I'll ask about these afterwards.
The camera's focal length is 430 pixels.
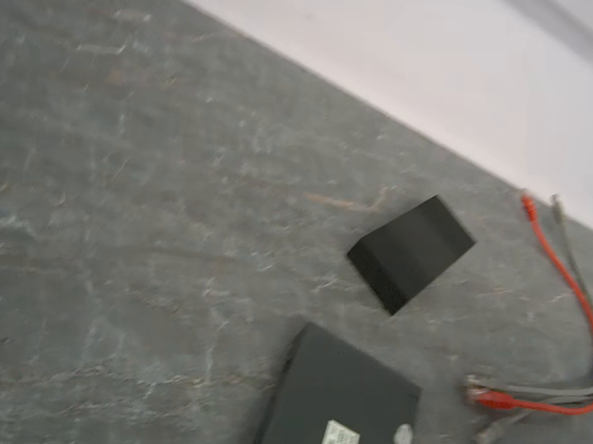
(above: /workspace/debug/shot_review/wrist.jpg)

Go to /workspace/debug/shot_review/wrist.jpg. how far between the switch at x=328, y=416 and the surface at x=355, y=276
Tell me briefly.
Just about 13.7 cm.
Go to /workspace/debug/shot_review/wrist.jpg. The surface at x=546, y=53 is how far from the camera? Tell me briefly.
Somewhere near 50.7 cm.
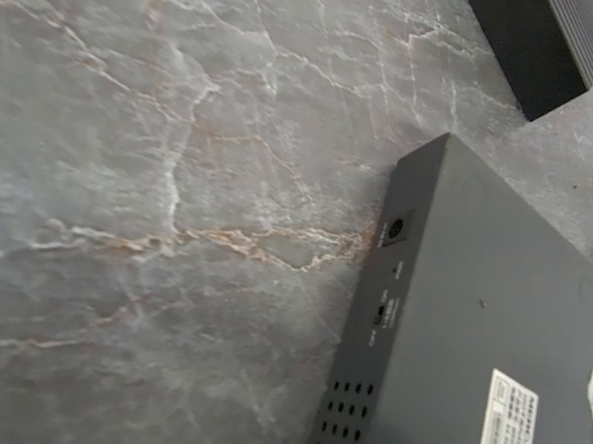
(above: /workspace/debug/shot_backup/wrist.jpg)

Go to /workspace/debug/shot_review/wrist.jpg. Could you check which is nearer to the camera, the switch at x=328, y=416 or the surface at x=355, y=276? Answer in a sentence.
The switch at x=328, y=416 is closer.
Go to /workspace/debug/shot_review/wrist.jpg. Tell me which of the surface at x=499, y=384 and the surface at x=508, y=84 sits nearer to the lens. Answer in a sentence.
The surface at x=499, y=384 sits closer.
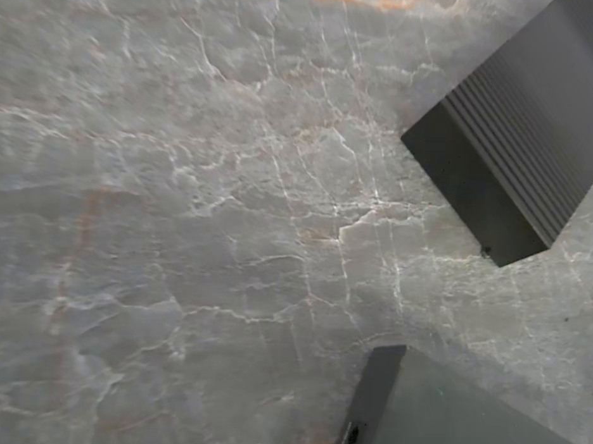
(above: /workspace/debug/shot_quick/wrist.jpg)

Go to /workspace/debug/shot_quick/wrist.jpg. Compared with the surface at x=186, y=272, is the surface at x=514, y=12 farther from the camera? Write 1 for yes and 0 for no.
1
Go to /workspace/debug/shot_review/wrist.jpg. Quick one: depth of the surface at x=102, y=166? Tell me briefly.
Depth: 34.2 cm.
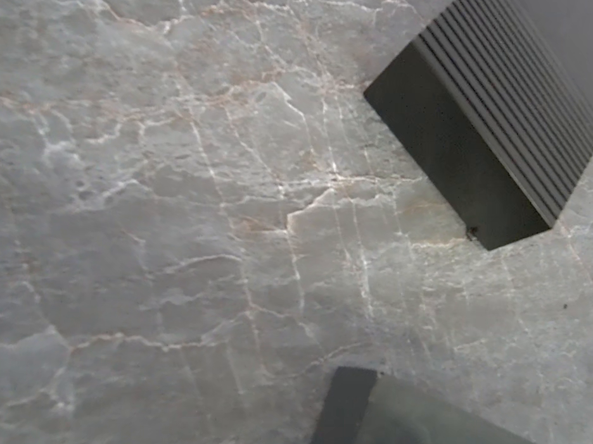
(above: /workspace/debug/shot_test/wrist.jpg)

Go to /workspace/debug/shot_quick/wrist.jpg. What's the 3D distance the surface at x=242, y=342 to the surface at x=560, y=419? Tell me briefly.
~13.6 cm
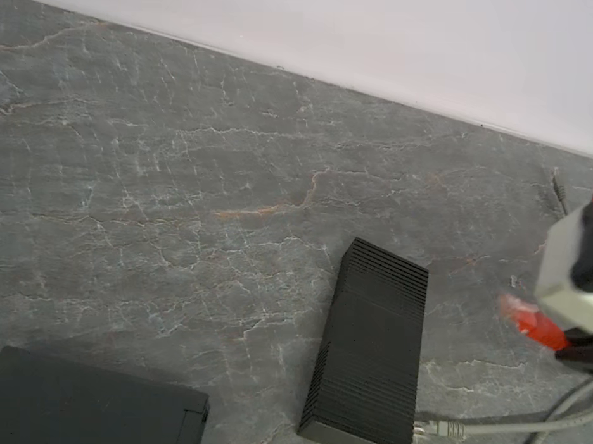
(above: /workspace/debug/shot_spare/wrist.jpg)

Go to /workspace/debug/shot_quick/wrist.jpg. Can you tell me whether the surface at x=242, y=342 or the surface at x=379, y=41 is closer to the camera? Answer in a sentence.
The closer one is the surface at x=242, y=342.
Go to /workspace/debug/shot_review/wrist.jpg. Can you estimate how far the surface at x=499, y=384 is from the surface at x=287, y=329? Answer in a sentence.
I get 20.5 cm.
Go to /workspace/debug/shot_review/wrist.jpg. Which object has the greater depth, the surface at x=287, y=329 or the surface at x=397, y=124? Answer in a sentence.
The surface at x=397, y=124 is more distant.
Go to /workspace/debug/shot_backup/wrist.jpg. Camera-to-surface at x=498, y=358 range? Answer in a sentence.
That's 10.8 cm.
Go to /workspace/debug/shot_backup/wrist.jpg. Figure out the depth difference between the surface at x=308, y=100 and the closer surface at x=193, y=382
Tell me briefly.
Looks like 3.4 cm.
